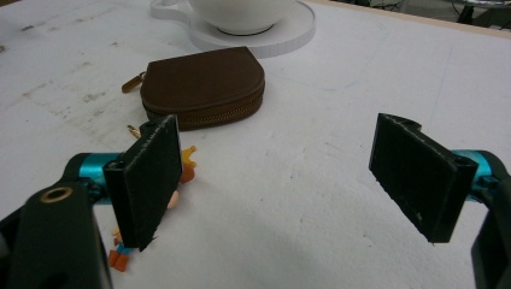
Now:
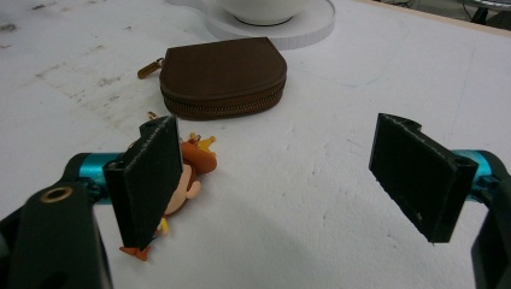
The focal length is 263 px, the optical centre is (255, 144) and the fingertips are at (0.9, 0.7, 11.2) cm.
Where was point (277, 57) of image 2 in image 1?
[255, 65]
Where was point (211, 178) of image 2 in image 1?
[191, 187]
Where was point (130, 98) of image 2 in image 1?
[114, 112]
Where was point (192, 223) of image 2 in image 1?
[171, 232]
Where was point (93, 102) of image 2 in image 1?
[78, 118]
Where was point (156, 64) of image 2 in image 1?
[139, 78]
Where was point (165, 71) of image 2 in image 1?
[146, 85]
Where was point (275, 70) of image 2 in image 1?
[253, 78]
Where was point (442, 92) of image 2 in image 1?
[420, 91]
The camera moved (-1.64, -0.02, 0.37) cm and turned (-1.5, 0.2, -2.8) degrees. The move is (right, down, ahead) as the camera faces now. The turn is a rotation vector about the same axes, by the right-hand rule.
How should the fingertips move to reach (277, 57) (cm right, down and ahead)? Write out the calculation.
Match in image 1: (255, 65)
Lens distortion: small
With the camera's turn undone = (255, 65) rotated by (1.5, -0.2, 2.8) degrees = (258, 58)
Disparity in x = 258 - 277 = -19 px
Pixels from centre = 258 - 255 = 3 px
Depth = (focal length * move right - pixels from centre * move ahead) / disparity = (263 * (-1.64) - 3 * 0.37) / (-19) = (-431.32 - 1.11) / (-19) = -432.43 / (-19) = 22.8 cm
Right of the camera = (x - centre x) * depth / focal length = (277 - 255) * 22.8 / 263 = 1.9 cm
Down from the camera = (y - centre y) * depth / focal length = (57 - 144) * 22.8 / 263 = -7.5 cm
Offset = (right, down, depth) - fingertips = (1.9, -7.5, 22.8) - (0.9, 0.7, 11.2) = (1.0, -8.2, 11.6) cm
Would closing now pinch that exact spot? no
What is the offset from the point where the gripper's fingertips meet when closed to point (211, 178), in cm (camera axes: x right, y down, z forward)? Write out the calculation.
Match in image 1: (191, 187)
Lens distortion: small
With the camera's turn undone = (191, 187) rotated by (1.5, -0.2, 2.8) degrees = (188, 177)
Disparity in x = 188 - 211 = -23 px
Pixels from centre = 188 - 255 = -67 px
Depth = (focal length * move right - pixels from centre * move ahead) / disparity = (263 * (-1.64) - (-67) * 0.37) / (-23) = (-431.32 - (-24.79)) / (-23) = -406.53 / (-23) = 17.7 cm
Right of the camera = (x - centre x) * depth / focal length = (211 - 255) * 17.7 / 263 = -3.0 cm
Down from the camera = (y - centre y) * depth / focal length = (178 - 144) * 17.7 / 263 = 2.3 cm
Offset = (right, down, depth) - fingertips = (-3.0, 2.3, 17.7) - (0.9, 0.7, 11.2) = (-3.9, 1.6, 6.5) cm
Would closing now pinch that exact spot? no
